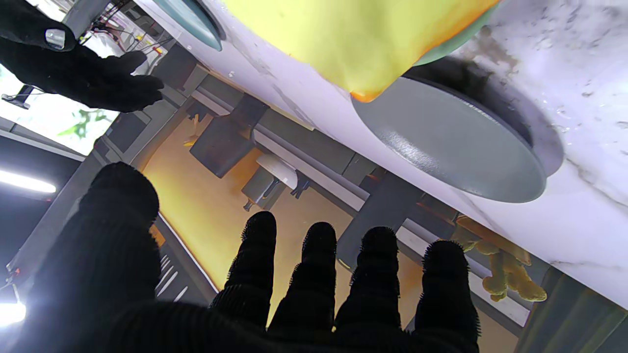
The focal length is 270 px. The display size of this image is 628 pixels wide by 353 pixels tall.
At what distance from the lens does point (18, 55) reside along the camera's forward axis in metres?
0.23

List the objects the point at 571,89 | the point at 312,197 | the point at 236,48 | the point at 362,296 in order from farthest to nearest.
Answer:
the point at 312,197 → the point at 236,48 → the point at 571,89 → the point at 362,296

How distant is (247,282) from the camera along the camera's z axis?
0.11 m

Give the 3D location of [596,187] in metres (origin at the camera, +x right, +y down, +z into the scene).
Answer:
(0.204, 0.003, 0.183)

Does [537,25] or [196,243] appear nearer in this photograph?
[537,25]

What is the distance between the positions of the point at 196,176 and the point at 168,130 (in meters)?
0.26

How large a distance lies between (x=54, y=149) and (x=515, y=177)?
3159 millimetres

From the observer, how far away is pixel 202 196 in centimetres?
80.3

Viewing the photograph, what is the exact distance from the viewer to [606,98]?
0.13 m

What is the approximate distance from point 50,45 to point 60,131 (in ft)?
8.92

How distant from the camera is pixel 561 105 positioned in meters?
0.15

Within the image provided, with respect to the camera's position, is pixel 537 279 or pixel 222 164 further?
pixel 222 164

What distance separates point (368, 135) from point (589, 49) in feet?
1.08

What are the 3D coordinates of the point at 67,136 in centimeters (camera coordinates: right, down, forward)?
(-198.7, -39.6, 223.2)

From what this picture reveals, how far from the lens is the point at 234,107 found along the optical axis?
32.94 inches

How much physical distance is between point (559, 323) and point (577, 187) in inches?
12.27

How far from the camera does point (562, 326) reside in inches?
14.70

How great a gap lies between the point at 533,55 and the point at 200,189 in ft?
2.66

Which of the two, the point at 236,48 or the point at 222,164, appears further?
the point at 222,164

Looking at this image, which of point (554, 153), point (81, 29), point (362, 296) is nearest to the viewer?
point (362, 296)

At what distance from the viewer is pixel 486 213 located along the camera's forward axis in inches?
14.86

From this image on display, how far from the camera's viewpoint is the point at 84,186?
0.96m

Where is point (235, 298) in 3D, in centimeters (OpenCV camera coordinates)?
(-2.7, 4.5, 10.5)
